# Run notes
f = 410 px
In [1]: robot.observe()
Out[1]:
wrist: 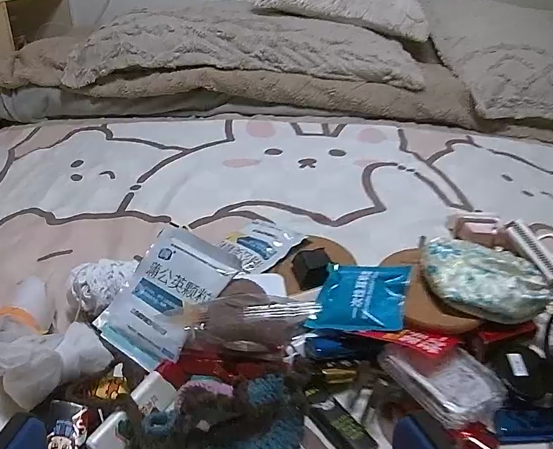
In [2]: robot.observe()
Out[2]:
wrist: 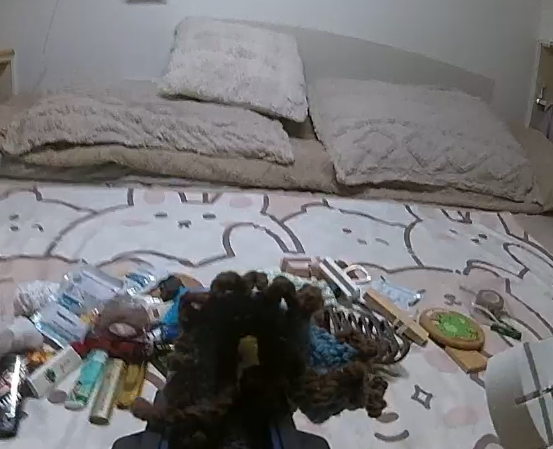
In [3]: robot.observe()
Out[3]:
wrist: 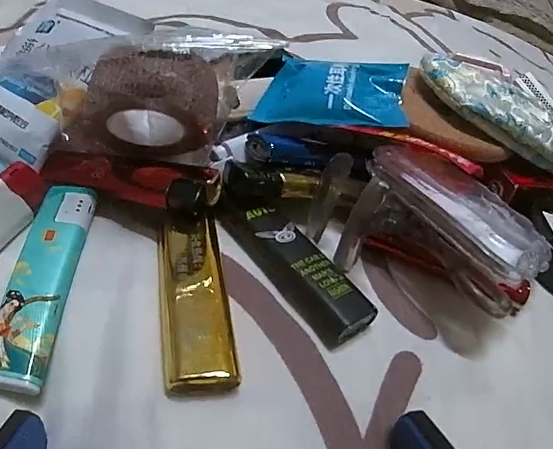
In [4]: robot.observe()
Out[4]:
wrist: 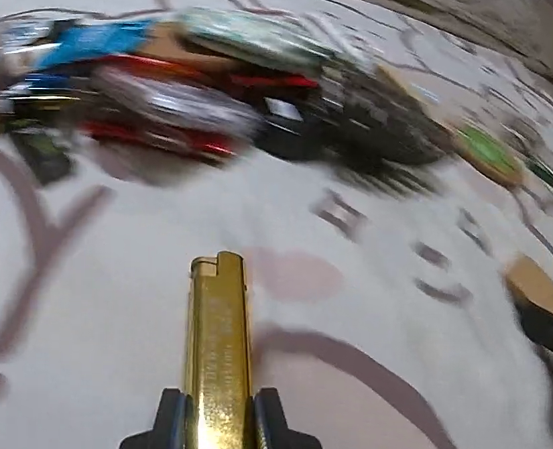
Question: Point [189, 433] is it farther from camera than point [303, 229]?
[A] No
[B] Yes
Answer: A

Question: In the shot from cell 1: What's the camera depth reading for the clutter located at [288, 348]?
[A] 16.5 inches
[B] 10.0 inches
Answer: B

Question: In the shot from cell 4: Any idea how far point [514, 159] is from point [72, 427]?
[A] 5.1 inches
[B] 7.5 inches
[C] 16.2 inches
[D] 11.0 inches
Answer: C

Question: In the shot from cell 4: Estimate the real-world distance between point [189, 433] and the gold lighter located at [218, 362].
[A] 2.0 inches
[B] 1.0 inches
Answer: B

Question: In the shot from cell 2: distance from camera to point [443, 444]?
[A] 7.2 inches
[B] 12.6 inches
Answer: B

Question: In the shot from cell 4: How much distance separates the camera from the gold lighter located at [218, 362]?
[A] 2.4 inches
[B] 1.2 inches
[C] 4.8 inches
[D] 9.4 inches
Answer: C

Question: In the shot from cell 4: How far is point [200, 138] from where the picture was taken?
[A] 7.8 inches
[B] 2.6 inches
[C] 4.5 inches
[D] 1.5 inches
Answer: A

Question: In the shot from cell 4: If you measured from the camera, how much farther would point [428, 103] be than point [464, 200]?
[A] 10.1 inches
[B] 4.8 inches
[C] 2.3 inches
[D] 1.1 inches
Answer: B

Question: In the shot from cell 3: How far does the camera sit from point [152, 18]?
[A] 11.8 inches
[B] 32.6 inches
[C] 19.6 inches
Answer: A

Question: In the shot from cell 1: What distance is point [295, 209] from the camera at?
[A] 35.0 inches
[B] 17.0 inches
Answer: B

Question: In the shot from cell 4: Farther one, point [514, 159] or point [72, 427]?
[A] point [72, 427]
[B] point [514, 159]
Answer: B

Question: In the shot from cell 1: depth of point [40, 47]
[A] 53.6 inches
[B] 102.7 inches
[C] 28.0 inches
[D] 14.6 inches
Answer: C

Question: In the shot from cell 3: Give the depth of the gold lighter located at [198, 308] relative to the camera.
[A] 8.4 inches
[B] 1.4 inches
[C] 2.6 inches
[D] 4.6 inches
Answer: D

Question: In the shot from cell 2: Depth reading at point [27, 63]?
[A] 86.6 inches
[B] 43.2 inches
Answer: B

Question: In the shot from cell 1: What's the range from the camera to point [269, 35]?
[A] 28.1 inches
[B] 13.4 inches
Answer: A

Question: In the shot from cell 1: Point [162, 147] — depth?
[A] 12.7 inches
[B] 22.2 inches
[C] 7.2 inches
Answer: B

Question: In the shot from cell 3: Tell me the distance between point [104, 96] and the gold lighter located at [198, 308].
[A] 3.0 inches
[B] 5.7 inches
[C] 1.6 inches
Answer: A

